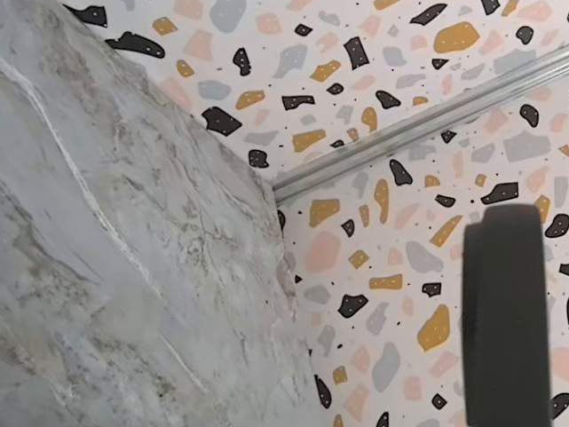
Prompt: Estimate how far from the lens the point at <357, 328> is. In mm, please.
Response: 862

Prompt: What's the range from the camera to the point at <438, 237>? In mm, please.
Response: 855

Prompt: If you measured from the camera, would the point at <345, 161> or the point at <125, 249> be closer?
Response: point at <125, 249>

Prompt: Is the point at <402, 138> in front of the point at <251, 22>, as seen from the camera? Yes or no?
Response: no

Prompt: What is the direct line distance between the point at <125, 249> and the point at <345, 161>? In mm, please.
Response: 445

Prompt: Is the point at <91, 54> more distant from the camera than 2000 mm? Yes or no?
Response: no

